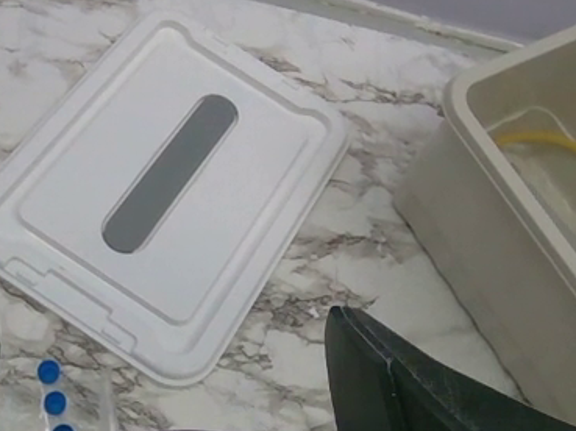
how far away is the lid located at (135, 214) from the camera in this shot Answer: 51.4 cm
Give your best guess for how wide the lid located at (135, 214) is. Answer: 21.3 cm
